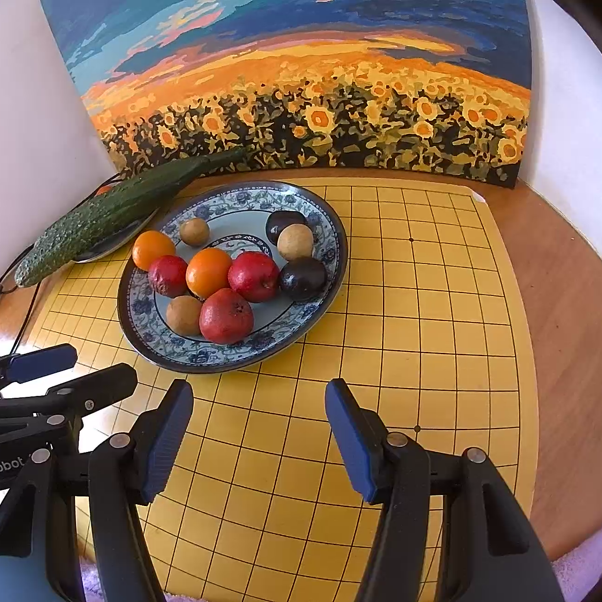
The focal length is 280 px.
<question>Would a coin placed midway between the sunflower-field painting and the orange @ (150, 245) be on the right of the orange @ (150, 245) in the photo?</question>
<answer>Yes</answer>
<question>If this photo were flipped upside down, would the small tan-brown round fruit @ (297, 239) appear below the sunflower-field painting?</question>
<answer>No</answer>
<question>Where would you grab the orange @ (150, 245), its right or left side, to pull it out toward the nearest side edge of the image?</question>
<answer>Left</answer>
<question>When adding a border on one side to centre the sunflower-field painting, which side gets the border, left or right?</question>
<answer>Right</answer>
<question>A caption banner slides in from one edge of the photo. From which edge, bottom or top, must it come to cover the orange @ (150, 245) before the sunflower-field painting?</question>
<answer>Bottom</answer>
